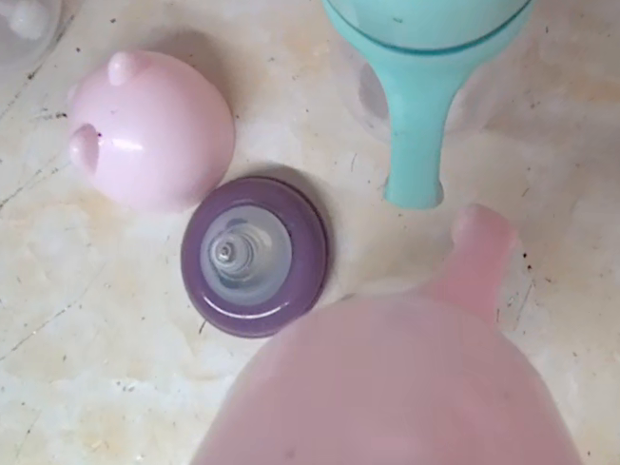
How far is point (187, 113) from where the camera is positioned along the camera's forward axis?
281 millimetres

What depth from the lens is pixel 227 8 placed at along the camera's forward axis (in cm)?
32.2

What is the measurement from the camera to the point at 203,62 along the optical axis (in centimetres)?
32.1

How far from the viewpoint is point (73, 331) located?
1.046 feet

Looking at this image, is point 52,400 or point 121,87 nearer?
point 121,87

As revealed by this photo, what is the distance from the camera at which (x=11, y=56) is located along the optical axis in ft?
1.045

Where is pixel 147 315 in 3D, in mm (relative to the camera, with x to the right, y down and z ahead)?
(-74, 35, 314)

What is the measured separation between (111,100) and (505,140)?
0.176 metres

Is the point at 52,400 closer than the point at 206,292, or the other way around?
the point at 206,292

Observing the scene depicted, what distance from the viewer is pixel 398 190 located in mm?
216

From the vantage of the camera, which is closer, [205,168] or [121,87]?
[121,87]

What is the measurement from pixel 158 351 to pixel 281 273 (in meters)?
0.074

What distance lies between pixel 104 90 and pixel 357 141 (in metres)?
0.114

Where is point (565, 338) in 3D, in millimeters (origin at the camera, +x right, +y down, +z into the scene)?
(118, 44, 285)

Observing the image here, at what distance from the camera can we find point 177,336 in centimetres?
31.1

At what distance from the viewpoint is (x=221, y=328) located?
0.294m

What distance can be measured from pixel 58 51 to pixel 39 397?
15.7cm

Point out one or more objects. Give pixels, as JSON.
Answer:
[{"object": "pink eared cap", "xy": [397, 455]}]
